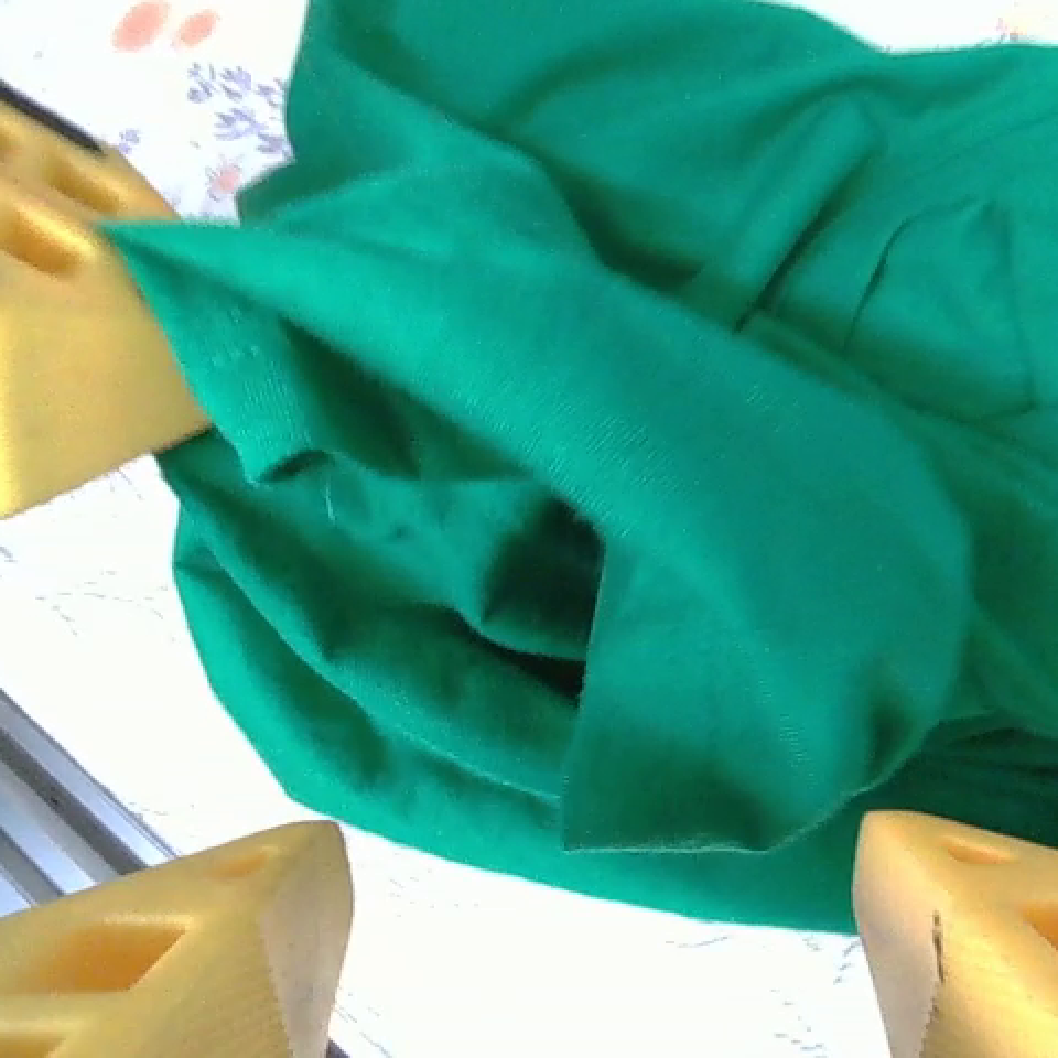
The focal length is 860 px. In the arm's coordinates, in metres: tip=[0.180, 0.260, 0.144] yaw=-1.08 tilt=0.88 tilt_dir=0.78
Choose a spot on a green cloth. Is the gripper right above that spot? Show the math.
Green cloth: pixel (946, 439)
Where the gripper would land: (665, 861)
Error right in the image ≈ 0.050 m
Error up in the image ≈ 0.083 m
Image right, in the arm's axes = (cos(yaw), sin(yaw)) = (cos(-1.08), sin(-1.08)) = (0.471, -0.882)
Image up, in the arm's axes = (-sin(yaw), cos(yaw)) = (0.882, 0.471)
Move = error right × image right + error up × image up = 0.050 × (0.471, -0.882) + 0.083 × (0.882, 0.471) = (0.097, -0.005) m
Target = tip + move = (0.180, 0.260) + (0.097, -0.005) = (0.277, 0.255) m
Distance to move = √(0.097² + (-0.005)²) = 0.097 m
Lined up (within 0.02 m)? 0.097 ≥ 0.02, so no
